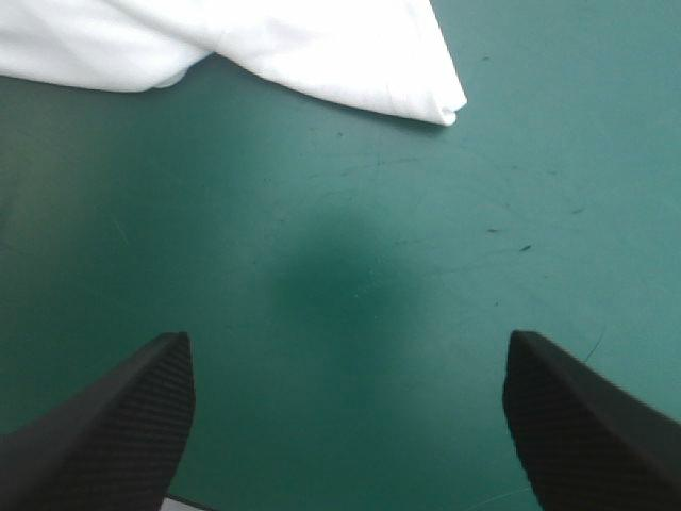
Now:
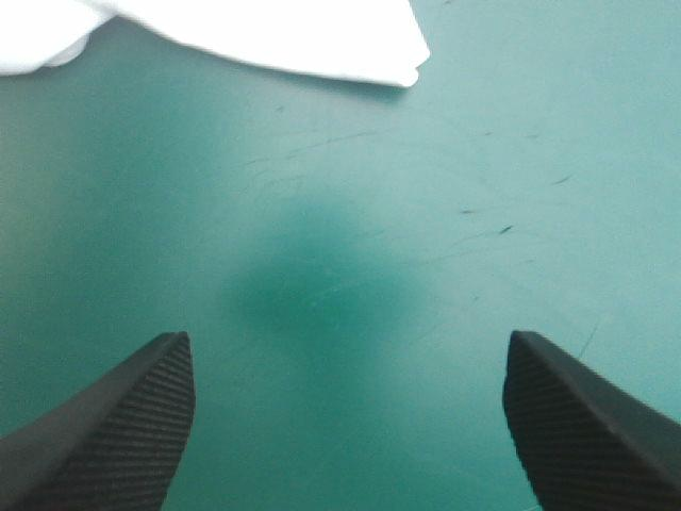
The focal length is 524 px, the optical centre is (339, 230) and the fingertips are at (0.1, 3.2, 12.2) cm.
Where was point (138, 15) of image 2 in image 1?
[231, 52]
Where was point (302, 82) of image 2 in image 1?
[360, 115]
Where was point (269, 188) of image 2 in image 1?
[323, 199]
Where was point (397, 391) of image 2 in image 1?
[418, 378]
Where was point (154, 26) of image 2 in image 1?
[243, 61]
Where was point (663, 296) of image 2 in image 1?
[664, 313]
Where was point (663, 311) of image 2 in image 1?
[663, 326]
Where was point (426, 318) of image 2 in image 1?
[450, 318]
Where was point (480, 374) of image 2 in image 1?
[496, 369]
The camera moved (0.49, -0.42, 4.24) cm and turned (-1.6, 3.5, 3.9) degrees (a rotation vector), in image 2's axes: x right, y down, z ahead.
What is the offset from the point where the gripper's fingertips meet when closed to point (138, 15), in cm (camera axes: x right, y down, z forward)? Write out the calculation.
In image 1: (231, 52)
Lens distortion: small
Without the rotation = (231, 52) rotated by (1.6, -3.5, -3.9) degrees = (183, 42)
Shift in x = 183 - 138 = 45 px
Pixels from centre = 183 - 339 = -156 px
Depth = (focal length * move right - pixels from centre * move ahead) / shift = (524 * 0.49 - (-156) * 4.24) / 45 = (256.76 - (-661.44)) / 45 = 918.2 / 45 = 20.4 cm
Right of the camera = (x - centre x) * depth / focal length = (138 - 339) * 20.4 / 524 = -7.8 cm
Down from the camera = (y - centre y) * depth / focal length = (15 - 230) * 20.4 / 524 = -8.4 cm
From the fingertips = (right, down, depth) - fingertips = (-7.8, -8.4, 20.4) - (0.1, 3.2, 12.2) = (-7.9, -11.6, 8.2) cm
Between the fingers? no
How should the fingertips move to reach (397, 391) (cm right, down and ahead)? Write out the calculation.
In image 1: (418, 378)
Lens distortion: small
Without the rotation = (418, 378) rotated by (1.6, -3.5, -3.9) degrees = (394, 357)
Shift in y = 357 - 391 = -34 px
Pixels from centre = 357 - 230 = 127 px
Depth = (focal length * move down - pixels from centre * move ahead) / shift = (524 * (-0.42) - 127 * 4.24) / (-34) = (-220.08 - 538.48) / (-34) = -758.56 / (-34) = 22.3 cm
Right of the camera = (x - centre x) * depth / focal length = (397 - 339) * 22.3 / 524 = 2.5 cm
Down from the camera = (y - centre y) * depth / focal length = (391 - 230) * 22.3 / 524 = 6.9 cm
From the fingertips = (right, down, depth) - fingertips = (2.5, 6.9, 22.3) - (0.1, 3.2, 12.2) = (2.4, 3.7, 10.1) cm
Between the fingers? no
